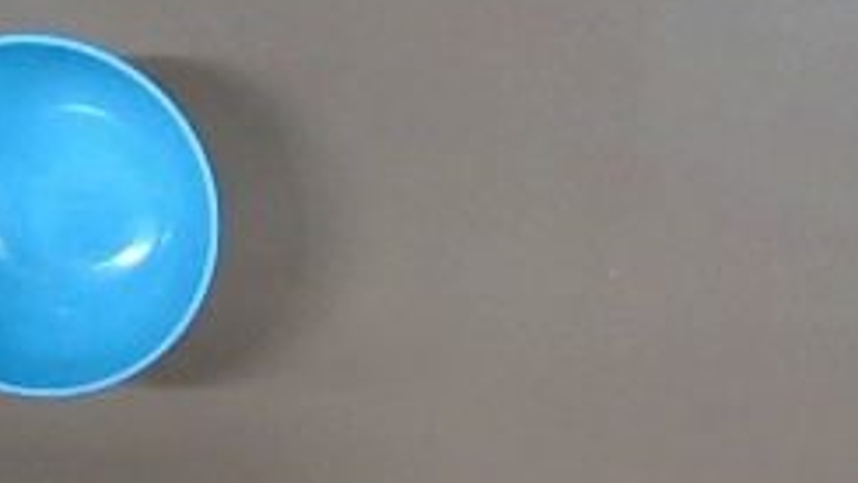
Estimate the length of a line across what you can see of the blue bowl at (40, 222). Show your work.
True size ≈ 13.3 cm
Edge pixels: (38, 36), (38, 393)
Apparent size = 393 - 36 = 357 px
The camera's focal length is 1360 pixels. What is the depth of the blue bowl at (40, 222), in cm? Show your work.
Depth = focal length · true size / apparent size = 1360 · 13.3 / 357 = 50.7 cm
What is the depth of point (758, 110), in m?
0.55
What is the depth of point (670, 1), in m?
0.54
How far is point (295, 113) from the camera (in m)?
0.55
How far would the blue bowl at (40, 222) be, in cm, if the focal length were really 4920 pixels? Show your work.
Depth = focal length · true size / apparent size = 4920 · 13.3 / 357 = 183.3 cm
